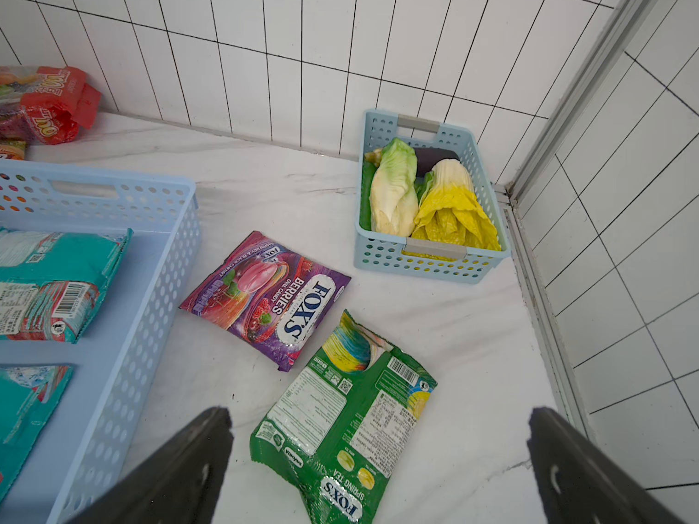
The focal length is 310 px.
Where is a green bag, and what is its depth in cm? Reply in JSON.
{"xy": [342, 421], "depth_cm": 31.2}
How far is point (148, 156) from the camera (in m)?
0.502
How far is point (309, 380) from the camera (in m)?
0.328
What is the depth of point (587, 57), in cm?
48.2
